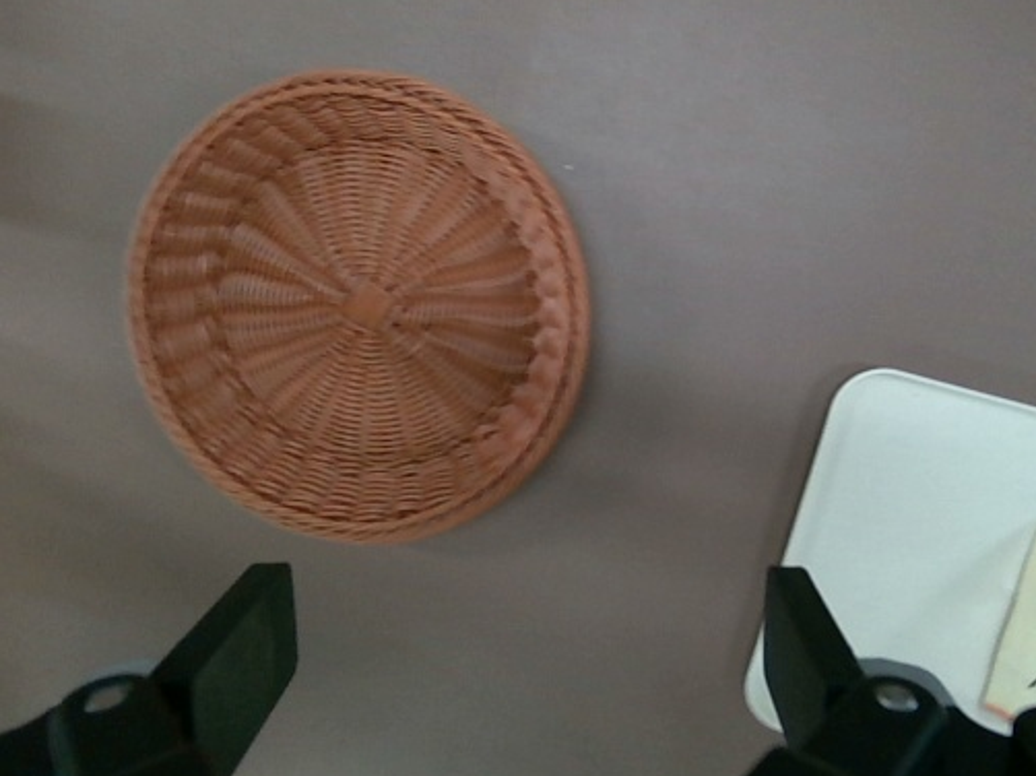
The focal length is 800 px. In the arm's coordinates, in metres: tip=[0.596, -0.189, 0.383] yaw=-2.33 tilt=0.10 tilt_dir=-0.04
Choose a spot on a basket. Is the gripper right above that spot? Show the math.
Basket: at (364, 308)
Going straight down, the gripper lands at: (611, 344)
Gap right in the image ≈ -0.163 m
Gap up in the image ≈ 0.026 m
Image right, in the arm's axes = (cos(yaw), sin(yaw)) = (cos(-2.33), sin(-2.33)) = (-0.688, -0.725)
Image up, in the arm's axes = (-sin(yaw), cos(yaw)) = (0.725, -0.688)
Move = gap right · image right + gap up · image up = -0.163 · (-0.688, -0.725) + 0.026 · (0.725, -0.688) = (0.131, 0.100) m
New position = tip + move = (0.596, -0.189) + (0.131, 0.100) = (0.727, -0.089) m
Distance to move = √(0.131² + 0.100²) = 0.165 m
Lined up (within 0.02 m)? 0.165 ≥ 0.02, so no
